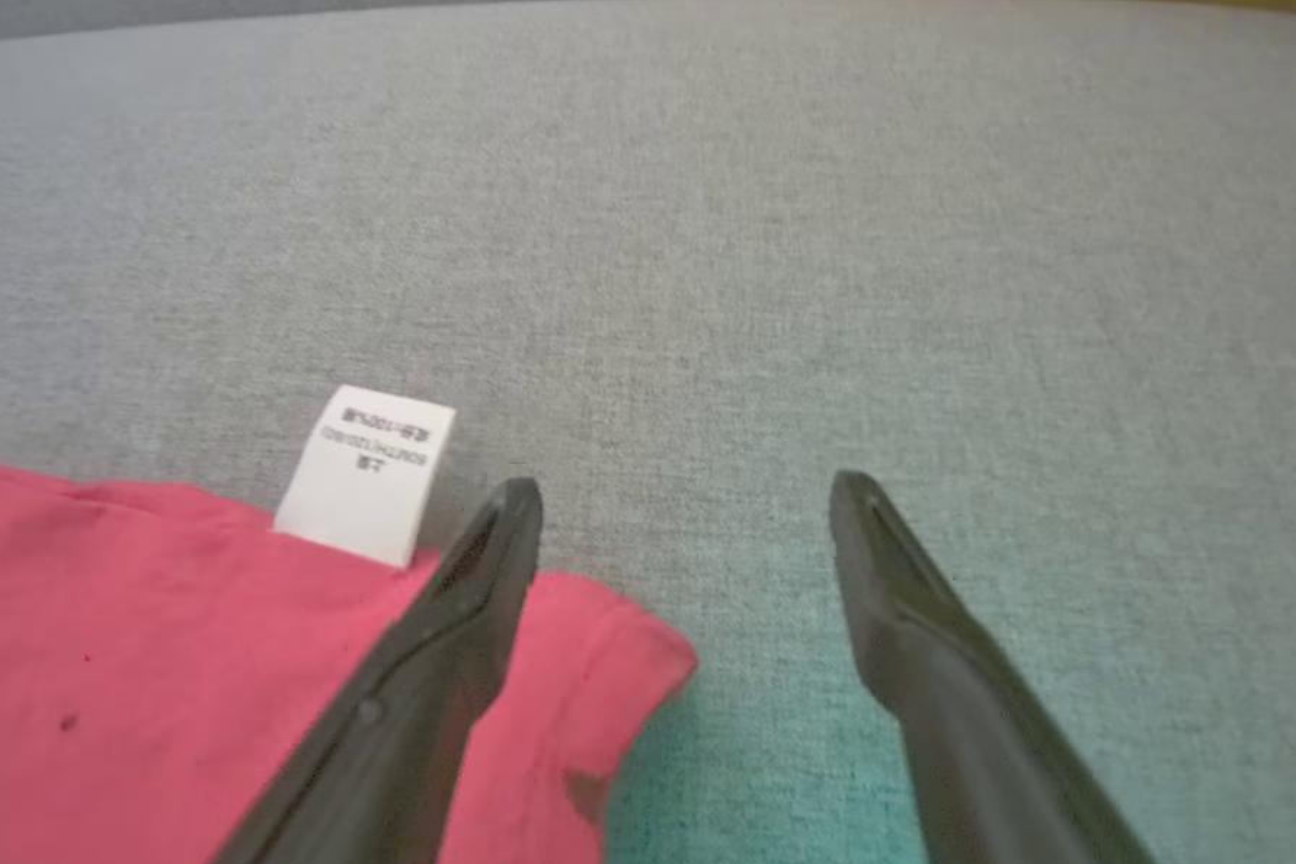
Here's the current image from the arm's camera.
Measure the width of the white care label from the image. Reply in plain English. That'd be about 2.7 cm.
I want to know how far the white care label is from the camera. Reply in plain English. 13.7 cm from the camera.
